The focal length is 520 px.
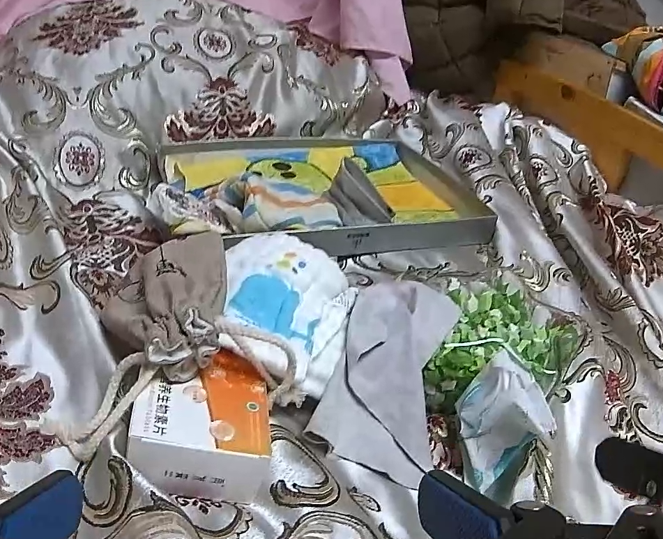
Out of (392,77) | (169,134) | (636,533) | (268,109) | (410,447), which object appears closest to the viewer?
(636,533)

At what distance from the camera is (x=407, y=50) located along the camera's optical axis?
87.3 centimetres

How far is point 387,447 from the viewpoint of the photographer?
0.317 metres

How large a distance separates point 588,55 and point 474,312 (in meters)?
0.598

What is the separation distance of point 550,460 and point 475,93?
2.446 ft

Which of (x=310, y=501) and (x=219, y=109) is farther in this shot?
(x=219, y=109)

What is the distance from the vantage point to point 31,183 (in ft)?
1.488

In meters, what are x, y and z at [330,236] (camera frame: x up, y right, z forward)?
(0.031, -0.001, 0.488)

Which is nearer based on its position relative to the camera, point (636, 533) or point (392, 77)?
point (636, 533)

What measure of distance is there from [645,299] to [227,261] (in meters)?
0.396

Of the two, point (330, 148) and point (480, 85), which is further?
point (480, 85)

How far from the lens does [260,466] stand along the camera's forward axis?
0.251 metres

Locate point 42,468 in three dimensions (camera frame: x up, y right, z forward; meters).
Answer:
(-0.104, -0.154, 0.234)

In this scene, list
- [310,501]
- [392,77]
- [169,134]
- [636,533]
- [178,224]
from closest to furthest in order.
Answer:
[636,533], [310,501], [178,224], [169,134], [392,77]

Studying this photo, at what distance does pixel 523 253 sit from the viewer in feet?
1.736

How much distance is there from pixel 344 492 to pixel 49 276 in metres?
0.274

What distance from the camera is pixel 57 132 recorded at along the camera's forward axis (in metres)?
0.545

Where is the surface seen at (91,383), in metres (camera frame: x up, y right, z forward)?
(-0.069, -0.148, 0.294)

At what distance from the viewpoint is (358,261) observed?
0.515 m

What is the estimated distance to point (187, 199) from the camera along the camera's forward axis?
480 mm

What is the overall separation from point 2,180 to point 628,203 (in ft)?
2.548

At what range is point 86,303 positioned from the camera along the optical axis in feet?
1.133

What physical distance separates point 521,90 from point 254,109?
0.465 m
